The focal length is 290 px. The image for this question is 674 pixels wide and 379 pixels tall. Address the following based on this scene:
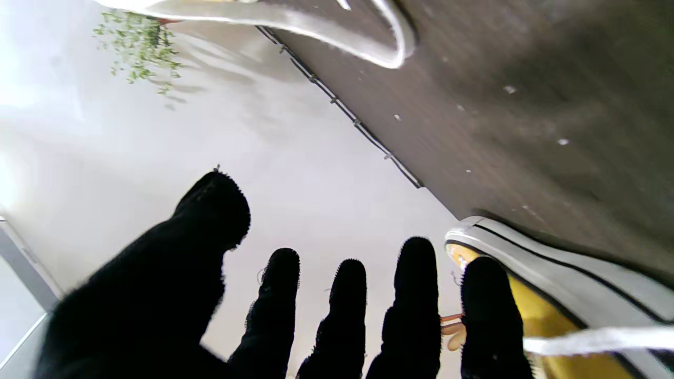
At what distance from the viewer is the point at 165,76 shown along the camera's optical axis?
18.15 inches

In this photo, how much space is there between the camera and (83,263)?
457mm

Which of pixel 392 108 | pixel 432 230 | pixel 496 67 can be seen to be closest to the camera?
pixel 496 67

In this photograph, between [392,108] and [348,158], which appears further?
[348,158]

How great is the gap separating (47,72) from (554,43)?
67.6cm

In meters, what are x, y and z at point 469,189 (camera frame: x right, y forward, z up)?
(0.117, 0.235, 0.013)

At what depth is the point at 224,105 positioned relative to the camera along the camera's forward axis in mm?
460

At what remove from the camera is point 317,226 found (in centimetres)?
44.7

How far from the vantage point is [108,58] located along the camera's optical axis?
0.463m

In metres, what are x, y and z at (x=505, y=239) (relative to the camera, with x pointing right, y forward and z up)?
(0.130, 0.208, -0.025)

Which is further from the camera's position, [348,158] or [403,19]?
[348,158]

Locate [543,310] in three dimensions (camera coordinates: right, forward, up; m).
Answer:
(0.108, 0.142, -0.053)

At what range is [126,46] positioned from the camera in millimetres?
462

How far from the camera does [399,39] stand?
0.393 feet

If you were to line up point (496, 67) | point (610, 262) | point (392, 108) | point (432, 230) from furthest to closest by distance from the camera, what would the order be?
point (432, 230) → point (392, 108) → point (610, 262) → point (496, 67)

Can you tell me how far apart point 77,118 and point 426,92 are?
564 mm

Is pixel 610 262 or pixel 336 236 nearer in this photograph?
pixel 610 262

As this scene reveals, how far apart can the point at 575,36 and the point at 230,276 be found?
46.4 cm

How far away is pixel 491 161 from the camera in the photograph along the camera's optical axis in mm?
155

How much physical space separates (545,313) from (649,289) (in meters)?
0.040

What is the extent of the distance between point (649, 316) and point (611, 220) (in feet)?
0.118

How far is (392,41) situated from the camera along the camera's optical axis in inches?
5.50

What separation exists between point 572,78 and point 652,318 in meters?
0.094
